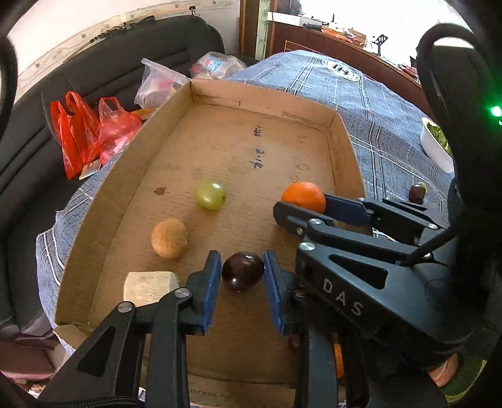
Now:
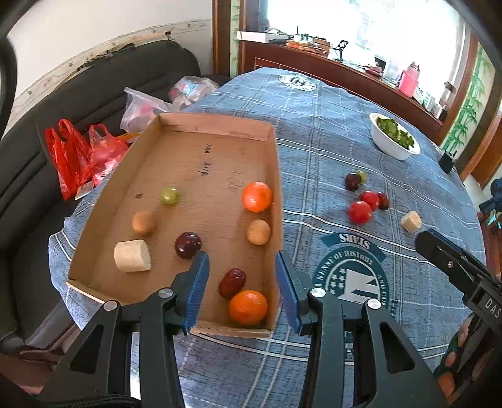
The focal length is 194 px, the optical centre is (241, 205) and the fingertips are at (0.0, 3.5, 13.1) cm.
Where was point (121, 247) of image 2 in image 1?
[135, 284]
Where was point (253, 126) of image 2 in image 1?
[313, 108]
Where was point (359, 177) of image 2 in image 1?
[423, 190]
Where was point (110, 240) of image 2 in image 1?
[117, 259]
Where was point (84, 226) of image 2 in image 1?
[77, 235]
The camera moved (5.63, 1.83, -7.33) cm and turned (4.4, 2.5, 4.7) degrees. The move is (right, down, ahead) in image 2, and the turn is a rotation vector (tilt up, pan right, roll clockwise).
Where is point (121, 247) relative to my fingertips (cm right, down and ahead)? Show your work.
Same point in image 1: (135, 284)
Lens distortion: large, but it has little effect on this depth
Corrected for the turn = (135, 284) rotated by (-4.4, -2.5, -4.7) degrees = (127, 314)
Shift in y = 314 - 247 = 67 px
Pixels from centre = 314 - 205 = 109 px
Depth = (focal length * move down - pixels from centre * move ahead) / shift = (194 * 1.83 - 109 * (-7.33)) / 67 = (355.02 - (-798.97)) / 67 = 1153.99 / 67 = 17.2 cm
Right of the camera: about -12.6 cm
Down from the camera: about 4.4 cm
From the fingertips = (right, down, depth) - fingertips = (-12.6, 4.4, 17.2) - (0.0, 3.5, 13.1) = (-12.6, 0.9, 4.1) cm
Would the fingertips close on that exact spot? no
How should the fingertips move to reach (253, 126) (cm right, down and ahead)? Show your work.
Same point in image 1: (313, 108)
Lens distortion: too large to triangulate
Estimated depth: about 30.7 cm
Right of the camera: about 2.1 cm
Down from the camera: about -13.4 cm
From the fingertips = (right, down, depth) - fingertips = (2.1, -13.4, 30.7) - (0.0, 3.5, 13.1) = (2.1, -16.9, 17.6) cm
Would the fingertips close on that exact spot? no
